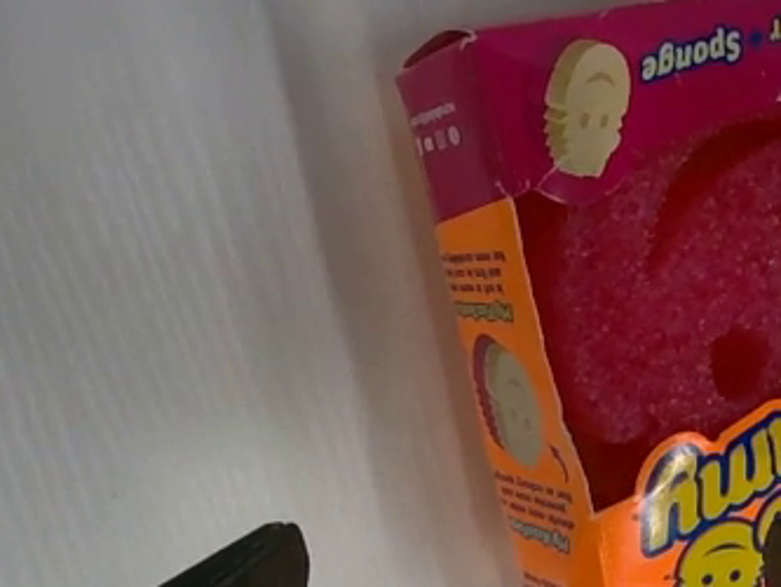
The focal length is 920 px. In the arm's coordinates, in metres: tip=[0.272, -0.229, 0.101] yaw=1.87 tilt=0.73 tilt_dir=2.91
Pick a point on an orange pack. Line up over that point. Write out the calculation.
Orange pack: at (552, 111)
Going straight down, the gripper lands at: (392, 427)
Offset right in the image ~ 0.014 m
Offset up in the image ~ 0.070 m
Image right, in the arm's axes = (cos(yaw), sin(yaw)) = (cos(1.87), sin(1.87)) = (-0.295, 0.956)
Image up, in the arm's axes = (-sin(yaw), cos(yaw)) = (-0.956, -0.295)
Move = offset right * image right + offset up * image up = 0.014 * (-0.295, 0.956) + 0.070 * (-0.956, -0.295) = (-0.071, -0.007) m
Goal = tip + move = (0.272, -0.229) + (-0.071, -0.007) = (0.201, -0.236) m
Length of the move = sqrt((-0.071)**2 + (-0.007)**2) = 0.071 m
Already lined up (within 0.02 m)? 0.071 >= 0.02, so no
